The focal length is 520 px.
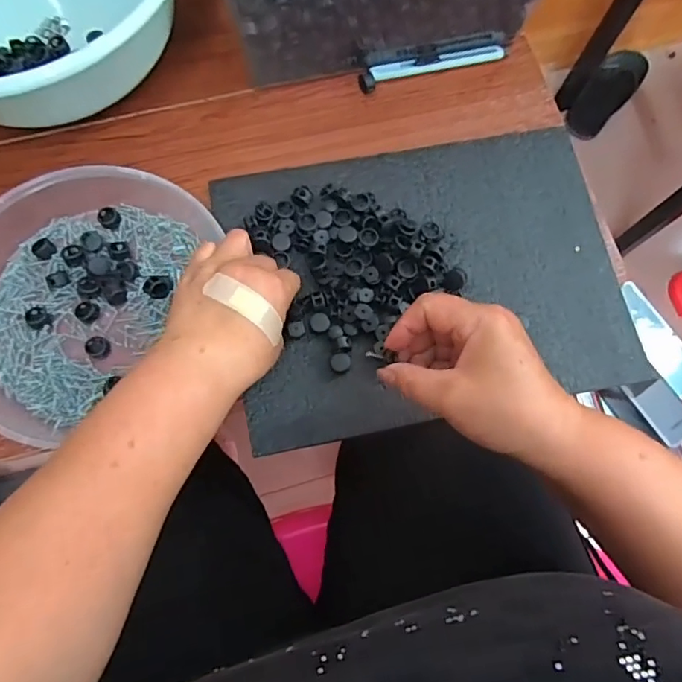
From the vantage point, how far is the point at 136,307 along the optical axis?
44.0cm

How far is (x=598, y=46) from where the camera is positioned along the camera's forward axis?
1.06 meters

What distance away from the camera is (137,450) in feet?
0.90

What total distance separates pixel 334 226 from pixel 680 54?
4.122 ft

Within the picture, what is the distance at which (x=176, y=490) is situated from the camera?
0.977ft

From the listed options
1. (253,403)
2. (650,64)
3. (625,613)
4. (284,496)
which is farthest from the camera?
(650,64)

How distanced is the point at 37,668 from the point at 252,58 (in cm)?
48.2

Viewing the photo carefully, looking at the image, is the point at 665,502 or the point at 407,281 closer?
the point at 665,502

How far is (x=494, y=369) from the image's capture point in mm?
294

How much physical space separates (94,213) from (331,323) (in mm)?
237

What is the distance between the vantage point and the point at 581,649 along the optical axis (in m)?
0.18

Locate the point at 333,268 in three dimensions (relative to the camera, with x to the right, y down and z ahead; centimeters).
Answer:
(-0.6, -6.1, 44.5)

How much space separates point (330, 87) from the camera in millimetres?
527

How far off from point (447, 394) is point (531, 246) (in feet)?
0.75

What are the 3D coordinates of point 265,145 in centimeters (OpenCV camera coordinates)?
(-7.2, -18.5, 50.4)

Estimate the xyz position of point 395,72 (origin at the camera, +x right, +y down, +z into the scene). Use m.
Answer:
(0.054, -0.265, 0.527)

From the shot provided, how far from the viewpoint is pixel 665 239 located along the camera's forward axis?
3.955ft

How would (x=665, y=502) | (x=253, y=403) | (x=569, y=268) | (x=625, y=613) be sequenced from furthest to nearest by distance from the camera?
1. (x=569, y=268)
2. (x=253, y=403)
3. (x=665, y=502)
4. (x=625, y=613)

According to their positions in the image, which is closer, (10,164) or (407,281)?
(407,281)

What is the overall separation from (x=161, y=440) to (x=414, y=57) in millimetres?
445

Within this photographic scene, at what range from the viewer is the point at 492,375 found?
294mm

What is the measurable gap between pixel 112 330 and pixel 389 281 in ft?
0.77
